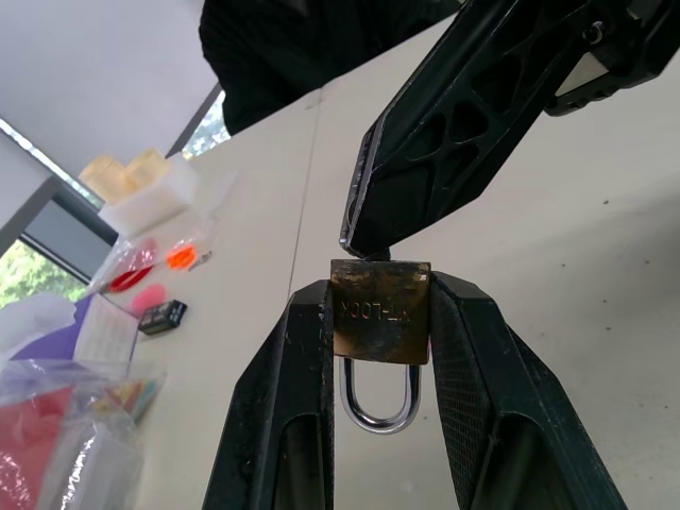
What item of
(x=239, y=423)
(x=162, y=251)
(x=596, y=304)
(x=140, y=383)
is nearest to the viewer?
(x=239, y=423)

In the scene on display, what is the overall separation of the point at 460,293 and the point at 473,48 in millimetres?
50

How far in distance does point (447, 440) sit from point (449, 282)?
0.032 meters

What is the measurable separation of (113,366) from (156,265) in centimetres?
20.8

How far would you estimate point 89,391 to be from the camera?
0.318 metres

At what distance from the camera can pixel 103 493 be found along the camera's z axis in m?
0.270

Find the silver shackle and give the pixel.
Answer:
(376, 395)

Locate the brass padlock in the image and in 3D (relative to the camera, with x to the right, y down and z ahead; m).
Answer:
(380, 311), at (0.009, 0.013, 0.098)

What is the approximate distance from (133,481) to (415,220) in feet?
0.980

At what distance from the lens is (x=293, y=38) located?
2.500 feet

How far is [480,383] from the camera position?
2.45 inches

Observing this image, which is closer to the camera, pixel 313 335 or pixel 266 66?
pixel 313 335

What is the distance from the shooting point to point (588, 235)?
239mm

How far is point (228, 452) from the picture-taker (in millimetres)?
57

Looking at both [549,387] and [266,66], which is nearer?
[549,387]

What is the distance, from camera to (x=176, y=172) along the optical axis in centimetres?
64.0

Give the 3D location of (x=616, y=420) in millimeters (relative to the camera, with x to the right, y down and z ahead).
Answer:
(116, 70, 174)

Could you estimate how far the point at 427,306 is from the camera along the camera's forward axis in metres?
0.096

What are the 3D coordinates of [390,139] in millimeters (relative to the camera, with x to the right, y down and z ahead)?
(11, -25, 90)
